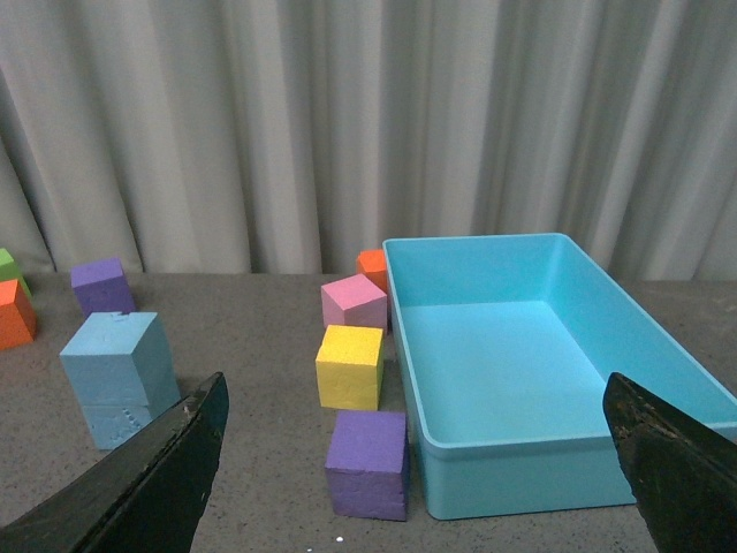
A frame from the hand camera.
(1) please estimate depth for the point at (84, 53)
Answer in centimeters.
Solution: About 58.1 cm
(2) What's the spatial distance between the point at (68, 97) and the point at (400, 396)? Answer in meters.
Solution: About 0.560 m
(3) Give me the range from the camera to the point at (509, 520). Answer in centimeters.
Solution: About 36.4 cm
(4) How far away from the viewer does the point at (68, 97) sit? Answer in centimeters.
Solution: About 58.3 cm
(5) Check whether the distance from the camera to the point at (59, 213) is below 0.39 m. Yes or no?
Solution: No
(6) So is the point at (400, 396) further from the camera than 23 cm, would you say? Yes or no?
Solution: Yes
